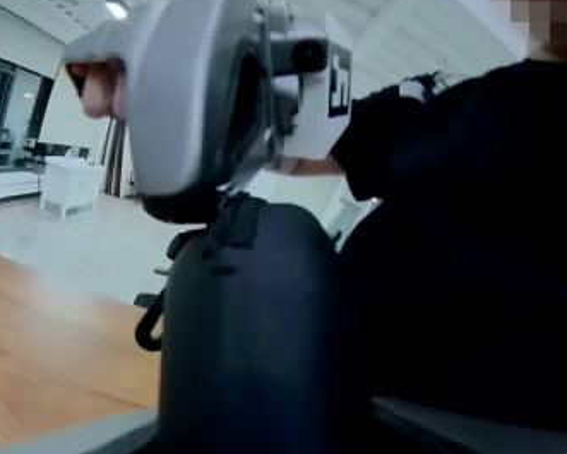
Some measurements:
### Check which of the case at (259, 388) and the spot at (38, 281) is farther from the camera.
spot at (38, 281)

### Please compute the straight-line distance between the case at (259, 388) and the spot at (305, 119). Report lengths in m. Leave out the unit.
0.16

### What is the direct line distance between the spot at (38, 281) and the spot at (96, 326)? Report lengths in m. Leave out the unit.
0.20

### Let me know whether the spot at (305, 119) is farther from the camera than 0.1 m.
yep

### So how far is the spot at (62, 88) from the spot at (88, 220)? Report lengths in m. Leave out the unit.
2.28

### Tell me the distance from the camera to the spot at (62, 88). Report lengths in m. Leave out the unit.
3.24

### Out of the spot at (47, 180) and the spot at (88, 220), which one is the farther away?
spot at (88, 220)

